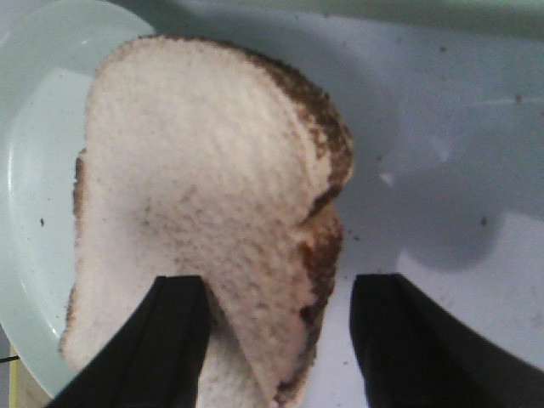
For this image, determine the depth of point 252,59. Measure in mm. It's roughly 105 millimeters from the lens.
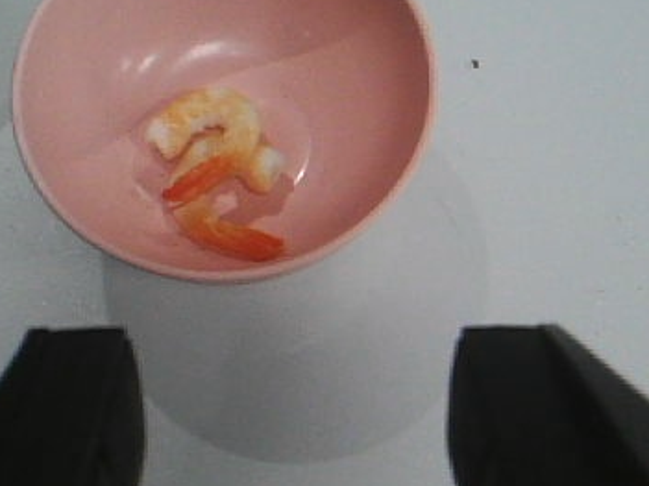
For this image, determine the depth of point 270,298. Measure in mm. It's roughly 323 millimeters from the lens.
